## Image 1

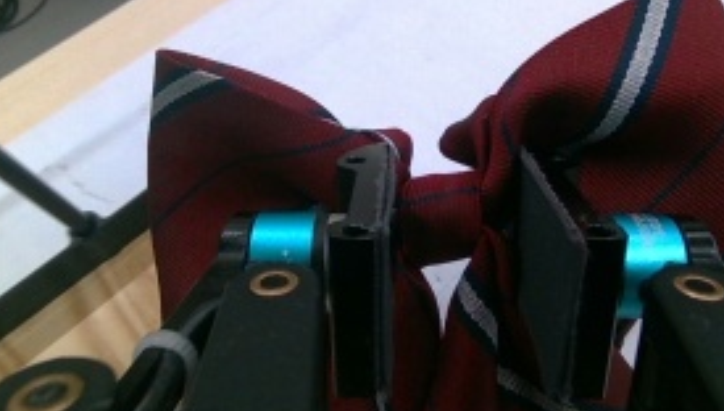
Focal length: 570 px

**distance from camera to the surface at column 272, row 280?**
72 millimetres

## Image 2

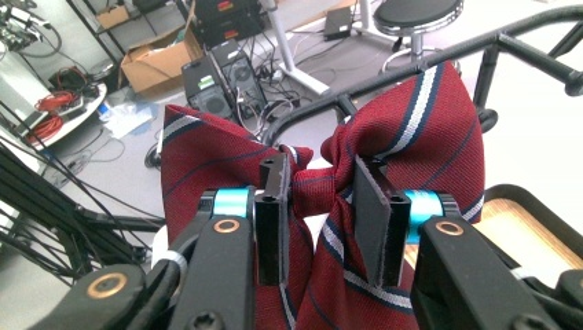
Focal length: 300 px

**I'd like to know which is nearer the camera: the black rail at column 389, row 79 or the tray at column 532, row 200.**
The black rail

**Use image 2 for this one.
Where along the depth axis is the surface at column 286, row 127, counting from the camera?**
158 millimetres

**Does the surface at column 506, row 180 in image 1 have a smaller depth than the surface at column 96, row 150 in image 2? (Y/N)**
Y

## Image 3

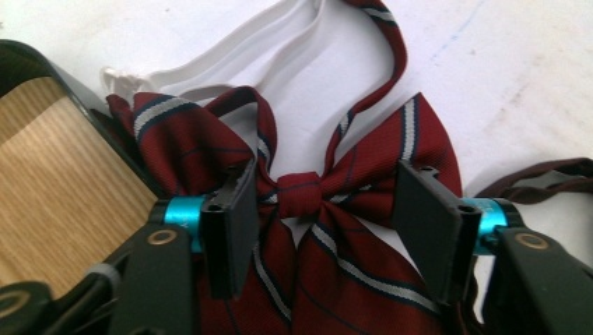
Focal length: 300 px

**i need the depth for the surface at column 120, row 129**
109 millimetres

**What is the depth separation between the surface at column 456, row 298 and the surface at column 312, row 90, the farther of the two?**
60 millimetres

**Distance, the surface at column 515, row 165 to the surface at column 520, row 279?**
98 millimetres

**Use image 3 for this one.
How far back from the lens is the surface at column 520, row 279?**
52 millimetres

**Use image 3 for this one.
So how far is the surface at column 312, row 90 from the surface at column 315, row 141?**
23 millimetres

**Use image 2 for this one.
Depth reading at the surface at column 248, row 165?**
103 millimetres

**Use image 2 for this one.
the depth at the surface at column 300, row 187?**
99 millimetres

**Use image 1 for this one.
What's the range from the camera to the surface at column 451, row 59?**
286 millimetres

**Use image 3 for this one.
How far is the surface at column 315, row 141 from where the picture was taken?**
128 millimetres

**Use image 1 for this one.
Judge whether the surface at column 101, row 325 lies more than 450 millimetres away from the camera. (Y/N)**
N

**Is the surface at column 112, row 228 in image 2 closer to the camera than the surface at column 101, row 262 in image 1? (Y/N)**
N

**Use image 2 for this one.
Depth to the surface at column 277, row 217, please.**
76 millimetres

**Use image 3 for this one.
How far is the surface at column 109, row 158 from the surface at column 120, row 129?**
13 millimetres

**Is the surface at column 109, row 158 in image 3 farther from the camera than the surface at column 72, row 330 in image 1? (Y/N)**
N

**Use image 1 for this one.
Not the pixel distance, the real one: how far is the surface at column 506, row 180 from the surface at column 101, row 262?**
201 millimetres

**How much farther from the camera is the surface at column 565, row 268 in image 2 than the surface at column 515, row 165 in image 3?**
101 millimetres

